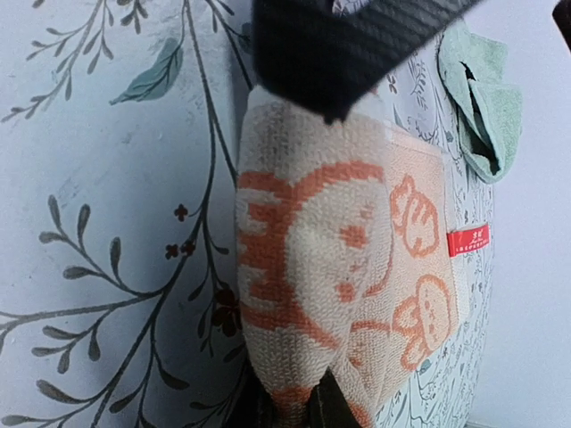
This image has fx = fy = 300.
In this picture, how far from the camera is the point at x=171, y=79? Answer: Around 7.4 cm.
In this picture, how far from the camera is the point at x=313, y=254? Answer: Around 6.7 cm.
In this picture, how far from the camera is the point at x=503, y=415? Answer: Around 43.2 cm.
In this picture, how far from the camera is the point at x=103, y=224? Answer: Around 6.2 cm.
